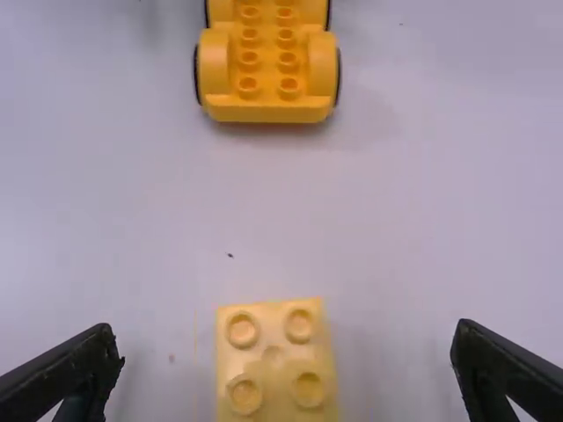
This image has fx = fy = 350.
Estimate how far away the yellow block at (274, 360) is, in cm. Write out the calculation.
Physical size ≈ 3.1 cm
Edge pixels: (216, 360), (332, 360)
Size in pixels = 332 - 216 = 116 px
Distance = focal length * physical size / size in pixels = 350 * 3.1 / 116 = 9.4 cm
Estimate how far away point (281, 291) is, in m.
0.123
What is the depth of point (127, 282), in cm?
12.3
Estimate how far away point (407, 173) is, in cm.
14.9
